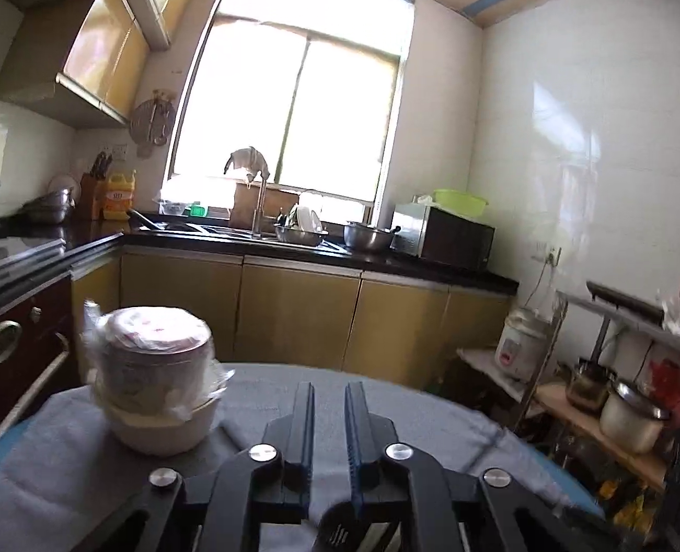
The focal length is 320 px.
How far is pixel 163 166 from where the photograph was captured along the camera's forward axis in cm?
134.6

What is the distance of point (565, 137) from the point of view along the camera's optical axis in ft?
3.910

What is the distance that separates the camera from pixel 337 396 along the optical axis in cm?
55.4

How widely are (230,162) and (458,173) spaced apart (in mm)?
1368

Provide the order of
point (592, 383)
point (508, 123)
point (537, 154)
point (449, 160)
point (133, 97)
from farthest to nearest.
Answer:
1. point (449, 160)
2. point (508, 123)
3. point (537, 154)
4. point (133, 97)
5. point (592, 383)

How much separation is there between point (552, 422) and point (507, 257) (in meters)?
0.868

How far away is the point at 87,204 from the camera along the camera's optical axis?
3.631 feet

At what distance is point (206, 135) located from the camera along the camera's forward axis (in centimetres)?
144.3

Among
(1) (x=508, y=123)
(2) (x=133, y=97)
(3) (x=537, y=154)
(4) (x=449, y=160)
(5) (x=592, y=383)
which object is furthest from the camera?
(4) (x=449, y=160)

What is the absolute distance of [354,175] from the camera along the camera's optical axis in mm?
1747

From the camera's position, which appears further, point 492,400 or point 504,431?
point 492,400

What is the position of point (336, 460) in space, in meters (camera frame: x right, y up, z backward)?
(-0.003, -0.248, -0.382)

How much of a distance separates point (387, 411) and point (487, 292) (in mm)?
1074

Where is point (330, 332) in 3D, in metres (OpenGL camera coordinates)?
(-0.035, -0.211, -1.183)

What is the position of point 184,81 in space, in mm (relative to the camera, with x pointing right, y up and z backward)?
(-764, 1016, -1272)

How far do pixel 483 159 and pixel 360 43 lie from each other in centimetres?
102.3

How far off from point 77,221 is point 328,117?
136.4cm

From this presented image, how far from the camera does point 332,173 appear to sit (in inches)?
67.11

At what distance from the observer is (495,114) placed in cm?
166.9

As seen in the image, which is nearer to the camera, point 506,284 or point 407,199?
point 506,284

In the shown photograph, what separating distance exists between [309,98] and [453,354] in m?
1.508

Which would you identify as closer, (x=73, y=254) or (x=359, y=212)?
(x=73, y=254)

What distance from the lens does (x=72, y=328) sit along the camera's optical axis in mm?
543
